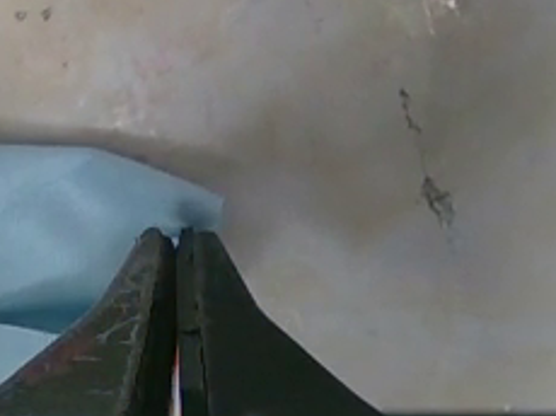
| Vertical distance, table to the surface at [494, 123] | 0.0 cm |
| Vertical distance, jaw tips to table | 1.7 cm |
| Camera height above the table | 14.3 cm |
